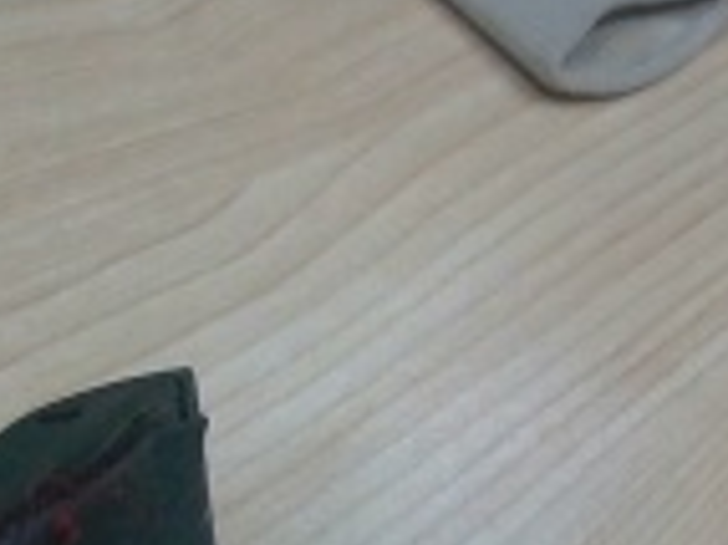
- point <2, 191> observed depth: 20cm.
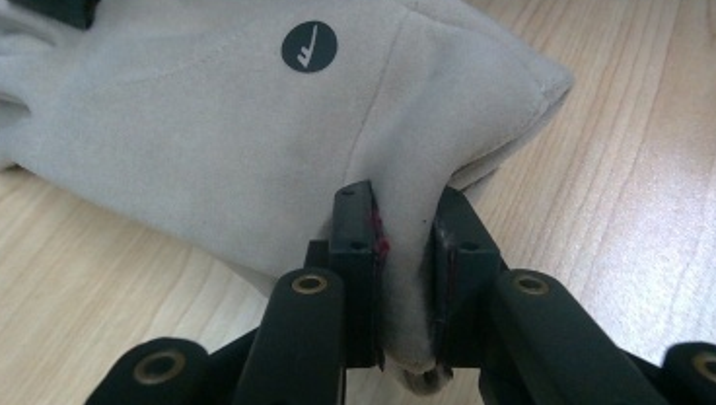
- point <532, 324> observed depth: 6cm.
